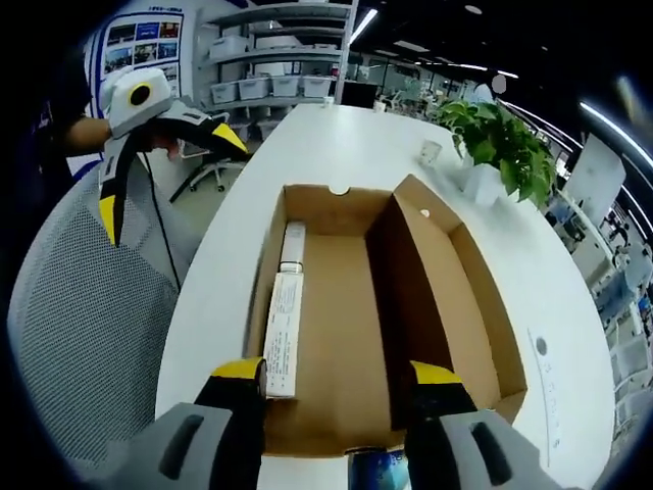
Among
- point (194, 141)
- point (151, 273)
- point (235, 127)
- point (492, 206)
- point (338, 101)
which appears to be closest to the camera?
point (194, 141)

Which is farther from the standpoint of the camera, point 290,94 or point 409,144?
point 290,94

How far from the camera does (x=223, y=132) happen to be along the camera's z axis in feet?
0.583

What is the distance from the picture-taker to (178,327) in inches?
8.23

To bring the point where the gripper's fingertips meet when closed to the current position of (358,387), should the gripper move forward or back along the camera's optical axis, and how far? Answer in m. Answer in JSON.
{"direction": "forward", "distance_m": 0.072}

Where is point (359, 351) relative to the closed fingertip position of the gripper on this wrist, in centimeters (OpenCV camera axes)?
(1.5, 4.4, 9.9)

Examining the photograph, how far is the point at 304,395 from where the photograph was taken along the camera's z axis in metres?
0.188

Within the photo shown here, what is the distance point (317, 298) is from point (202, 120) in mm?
257

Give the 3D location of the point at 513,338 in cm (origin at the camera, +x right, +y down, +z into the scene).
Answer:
(23.5, 10.1, 20.1)

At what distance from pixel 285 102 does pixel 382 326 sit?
7.548 feet

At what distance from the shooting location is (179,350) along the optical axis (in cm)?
19.1

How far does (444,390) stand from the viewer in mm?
72

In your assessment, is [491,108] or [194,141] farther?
[491,108]

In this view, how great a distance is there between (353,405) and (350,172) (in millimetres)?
485

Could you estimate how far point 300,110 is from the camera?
0.996 metres

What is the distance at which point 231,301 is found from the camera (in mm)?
246

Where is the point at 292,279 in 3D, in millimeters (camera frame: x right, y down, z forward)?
(-43, 16, 204)

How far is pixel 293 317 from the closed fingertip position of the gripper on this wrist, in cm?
7.1

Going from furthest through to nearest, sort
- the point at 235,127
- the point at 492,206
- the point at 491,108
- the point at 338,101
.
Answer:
the point at 235,127 → the point at 338,101 → the point at 492,206 → the point at 491,108

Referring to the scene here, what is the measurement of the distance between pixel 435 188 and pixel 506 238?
238 millimetres

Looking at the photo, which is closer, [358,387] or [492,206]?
[358,387]

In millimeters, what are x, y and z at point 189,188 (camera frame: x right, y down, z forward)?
(-1485, -749, 1711)

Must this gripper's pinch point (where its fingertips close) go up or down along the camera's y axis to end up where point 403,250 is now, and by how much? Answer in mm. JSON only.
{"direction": "up", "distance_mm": 69}

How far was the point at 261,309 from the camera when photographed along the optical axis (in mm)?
175

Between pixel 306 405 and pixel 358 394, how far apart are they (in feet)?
0.181

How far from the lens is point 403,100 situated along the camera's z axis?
14.692 ft

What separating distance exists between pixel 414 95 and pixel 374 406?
6.977 meters
